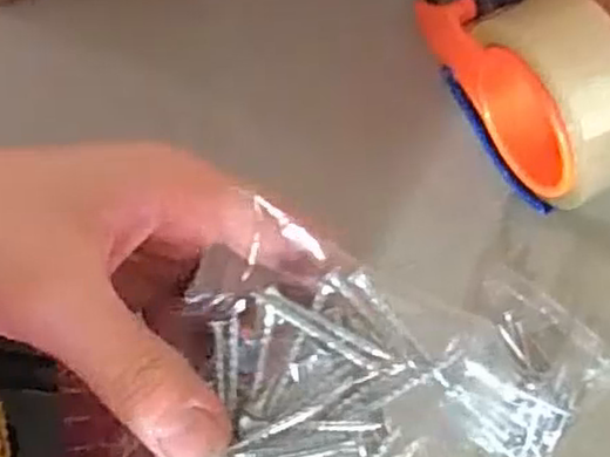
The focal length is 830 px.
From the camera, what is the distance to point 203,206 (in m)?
0.229

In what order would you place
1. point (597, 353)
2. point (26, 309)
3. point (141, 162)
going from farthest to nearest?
point (597, 353) → point (141, 162) → point (26, 309)

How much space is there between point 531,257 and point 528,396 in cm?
8.0

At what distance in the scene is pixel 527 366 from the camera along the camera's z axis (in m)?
0.418

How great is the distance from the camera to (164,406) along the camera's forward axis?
21.8cm

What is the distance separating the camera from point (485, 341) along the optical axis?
1.407 ft

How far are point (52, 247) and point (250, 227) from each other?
0.053 m

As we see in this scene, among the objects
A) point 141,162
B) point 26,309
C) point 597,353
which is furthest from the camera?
point 597,353

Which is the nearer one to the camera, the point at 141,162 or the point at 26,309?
the point at 26,309

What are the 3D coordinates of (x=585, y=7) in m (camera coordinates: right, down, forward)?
(0.129, -0.101, 0.375)

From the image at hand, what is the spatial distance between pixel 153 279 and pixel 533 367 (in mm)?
232

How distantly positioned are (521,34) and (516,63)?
16 mm

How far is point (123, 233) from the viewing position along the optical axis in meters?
0.223

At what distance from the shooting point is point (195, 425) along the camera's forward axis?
22.0 cm

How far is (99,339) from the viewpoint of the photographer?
20.9cm

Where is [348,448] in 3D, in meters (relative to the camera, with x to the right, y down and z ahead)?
(0.011, 0.057, 0.215)

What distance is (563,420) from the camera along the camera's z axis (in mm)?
417

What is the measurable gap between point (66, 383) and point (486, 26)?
256 millimetres

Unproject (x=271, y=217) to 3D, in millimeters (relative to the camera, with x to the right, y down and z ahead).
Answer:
(-9, -3, 230)

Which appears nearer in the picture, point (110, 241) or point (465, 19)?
point (110, 241)

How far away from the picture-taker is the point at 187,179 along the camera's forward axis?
230 mm

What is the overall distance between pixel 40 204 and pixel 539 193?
0.276m
